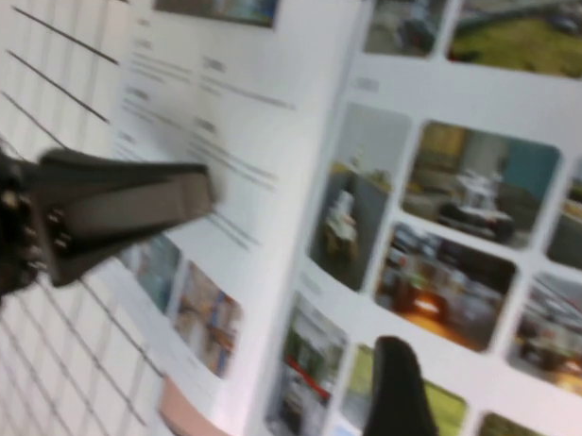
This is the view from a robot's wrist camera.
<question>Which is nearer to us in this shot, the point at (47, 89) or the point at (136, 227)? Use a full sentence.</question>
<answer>Between the point at (136, 227) and the point at (47, 89), the nearer to the camera turns out to be the point at (136, 227).</answer>
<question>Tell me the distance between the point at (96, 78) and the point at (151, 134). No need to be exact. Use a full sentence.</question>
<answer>Between the point at (96, 78) and the point at (151, 134), the distance is 15 cm.</answer>
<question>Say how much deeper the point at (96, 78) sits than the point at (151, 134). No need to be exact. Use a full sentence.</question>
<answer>The depth gap between the point at (151, 134) and the farther point at (96, 78) is 11 cm.</answer>
